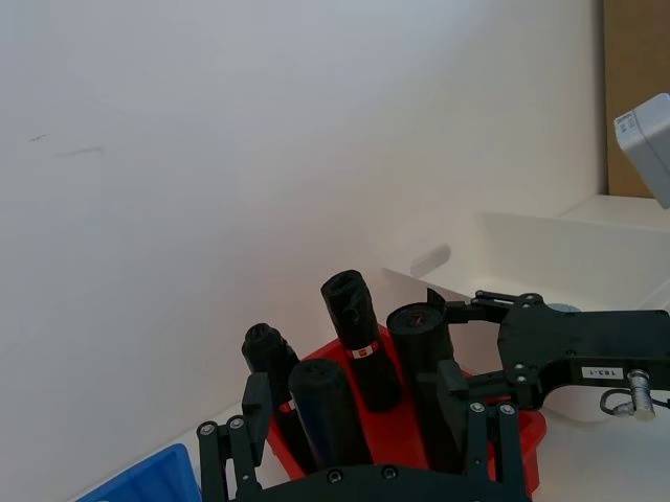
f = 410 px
the surface at (180, 185) to the surface at (568, 355) straight line (cm): 40
the surface at (282, 254) distance from the black roll at pixel (330, 413) (cm): 29
